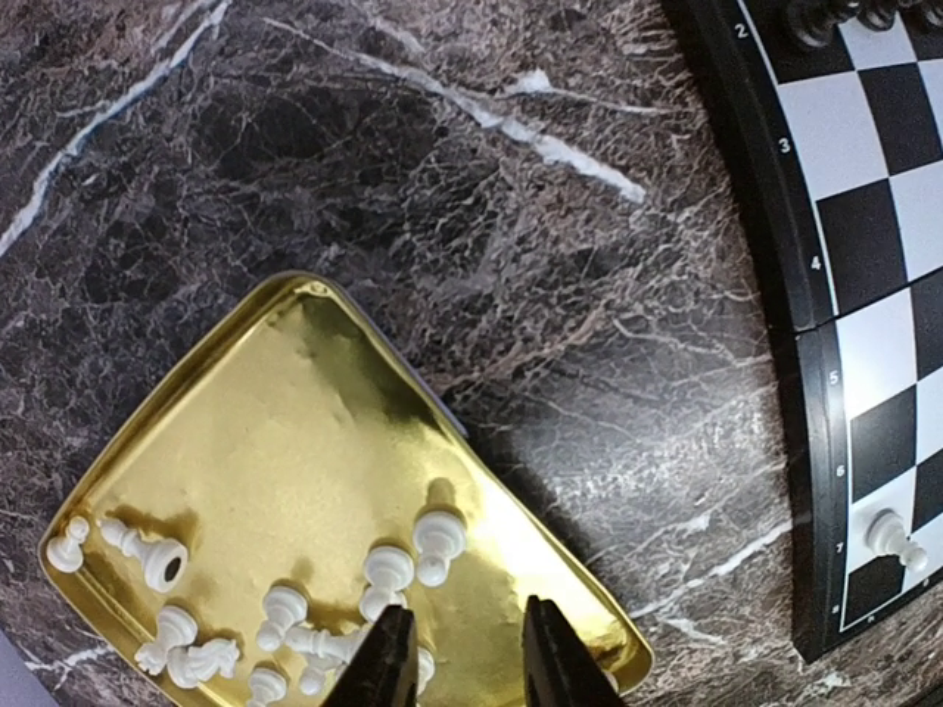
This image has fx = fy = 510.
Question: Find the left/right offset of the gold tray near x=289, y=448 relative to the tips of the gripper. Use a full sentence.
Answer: In the left-right direction, the gold tray is displaced from the claw by 5.2 cm to the left.

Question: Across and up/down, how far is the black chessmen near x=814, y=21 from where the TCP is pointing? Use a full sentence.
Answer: The horizontal and vertical correction to target the black chessmen near x=814, y=21 is 8.8 cm to the right and 12.9 cm up.

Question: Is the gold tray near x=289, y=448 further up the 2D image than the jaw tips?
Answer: Yes.

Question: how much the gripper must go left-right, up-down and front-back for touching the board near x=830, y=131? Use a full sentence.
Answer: Measured from the fingertips in the gripper frame, the board near x=830, y=131 lies 9.6 cm to the right, 10.0 cm up and 5.4 cm forward.

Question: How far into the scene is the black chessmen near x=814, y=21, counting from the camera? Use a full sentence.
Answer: From the viewpoint of this photo, the black chessmen near x=814, y=21 is 8.7 cm away.

